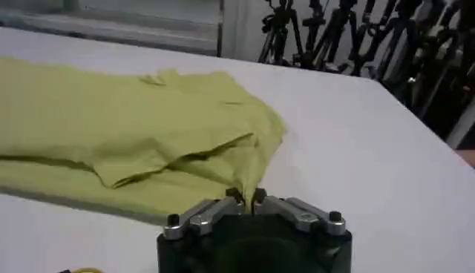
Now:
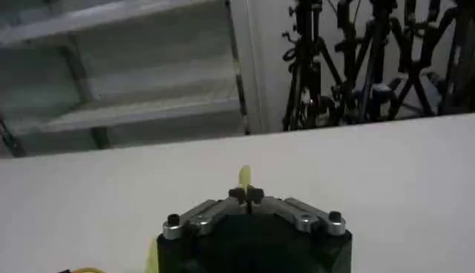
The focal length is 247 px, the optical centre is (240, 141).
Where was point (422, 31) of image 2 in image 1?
[373, 31]
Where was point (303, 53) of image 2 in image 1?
[280, 20]
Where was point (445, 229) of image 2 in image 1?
[297, 104]
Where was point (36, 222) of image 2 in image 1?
[70, 66]
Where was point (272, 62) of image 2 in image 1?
[253, 23]
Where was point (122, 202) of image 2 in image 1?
[129, 68]
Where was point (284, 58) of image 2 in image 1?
[264, 20]
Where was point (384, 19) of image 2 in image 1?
[346, 10]
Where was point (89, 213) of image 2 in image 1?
[106, 69]
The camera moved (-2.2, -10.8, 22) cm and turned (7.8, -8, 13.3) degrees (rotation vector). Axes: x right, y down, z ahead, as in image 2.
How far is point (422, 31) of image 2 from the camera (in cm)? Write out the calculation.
Same point in image 1: (373, 31)
Lens distortion: small
Corrected for the turn = (373, 31) rotated by (-7.8, 8, -13.3) degrees = (384, 30)
Shift in x = 384 - 422 = -38 px
Pixels from centre = 384 - 240 = 144 px
Depth = (focal length × move right - pixels from centre × move ahead) / shift = (247 × (-2.2) - 144 × 22) / (-38) = (-543.4 - 3168) / (-38) = -3711.4 / (-38) = 97.7 cm
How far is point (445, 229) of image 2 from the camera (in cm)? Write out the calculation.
Same point in image 1: (297, 104)
Lens distortion: small
Corrected for the turn = (297, 104) rotated by (-7.8, 8, -13.3) degrees = (327, 120)
Shift in x = 327 - 445 = -118 px
Pixels from centre = 327 - 240 = 87 px
Depth = (focal length × move right - pixels from centre × move ahead) / shift = (247 × (-2.2) - 87 × 22) / (-118) = (-543.4 - 1914) / (-118) = -2457.4 / (-118) = 20.8 cm
